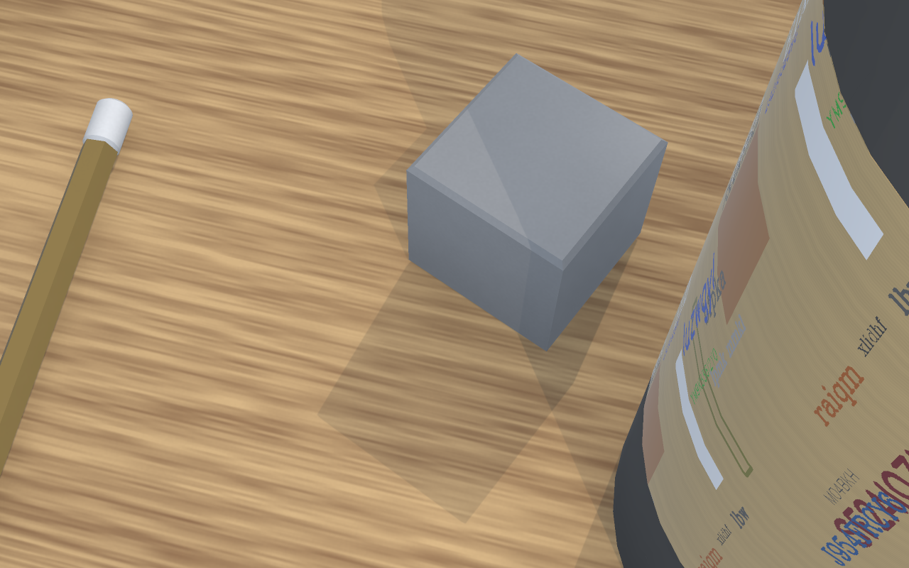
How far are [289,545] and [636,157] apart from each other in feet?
0.36

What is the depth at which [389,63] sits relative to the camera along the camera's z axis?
0.31 m

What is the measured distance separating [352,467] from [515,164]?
0.247 ft

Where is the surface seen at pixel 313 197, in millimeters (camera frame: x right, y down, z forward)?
(-35, -22, 293)

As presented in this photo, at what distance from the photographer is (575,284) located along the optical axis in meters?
0.26

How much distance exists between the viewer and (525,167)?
24.9cm

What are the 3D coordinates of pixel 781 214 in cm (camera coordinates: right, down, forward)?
(3.7, -0.8, 13.5)

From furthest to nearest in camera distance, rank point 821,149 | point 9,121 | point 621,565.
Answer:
point 9,121 > point 621,565 > point 821,149

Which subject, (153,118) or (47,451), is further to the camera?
(153,118)

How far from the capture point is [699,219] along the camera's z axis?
0.29 m

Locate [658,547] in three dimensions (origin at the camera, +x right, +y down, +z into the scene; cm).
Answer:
(3.8, 4.9, 21.9)

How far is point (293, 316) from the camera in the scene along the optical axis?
27.7cm

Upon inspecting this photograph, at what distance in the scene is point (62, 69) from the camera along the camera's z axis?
1.018 feet

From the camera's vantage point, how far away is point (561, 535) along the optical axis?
25.2cm

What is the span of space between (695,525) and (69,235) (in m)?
0.16

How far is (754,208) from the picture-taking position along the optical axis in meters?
0.14

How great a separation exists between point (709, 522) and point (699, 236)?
0.11m

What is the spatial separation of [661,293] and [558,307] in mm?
37

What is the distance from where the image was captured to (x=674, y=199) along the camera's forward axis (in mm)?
295

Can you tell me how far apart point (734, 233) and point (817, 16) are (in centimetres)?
3.8

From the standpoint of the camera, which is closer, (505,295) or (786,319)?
(786,319)

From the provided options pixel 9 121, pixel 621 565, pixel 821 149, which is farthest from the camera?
pixel 9 121
